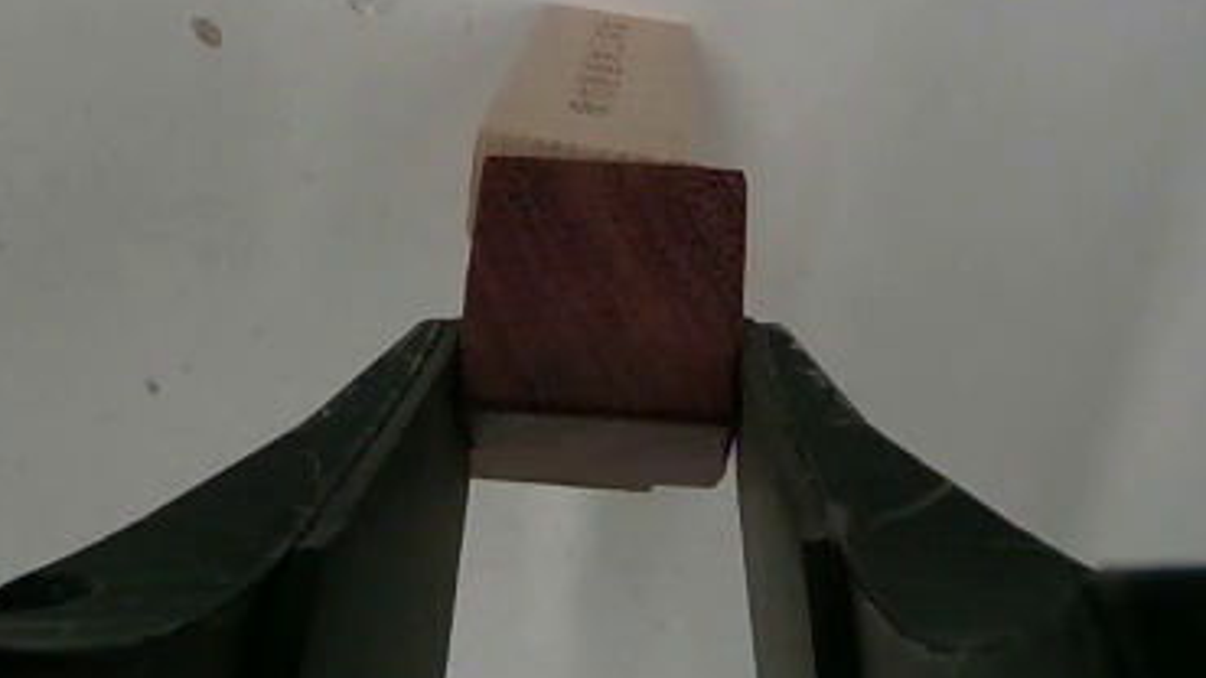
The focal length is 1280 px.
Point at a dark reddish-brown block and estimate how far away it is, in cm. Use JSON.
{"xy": [607, 275], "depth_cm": 13.6}
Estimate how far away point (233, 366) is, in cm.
23.7
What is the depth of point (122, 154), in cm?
22.3
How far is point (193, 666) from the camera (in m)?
0.06
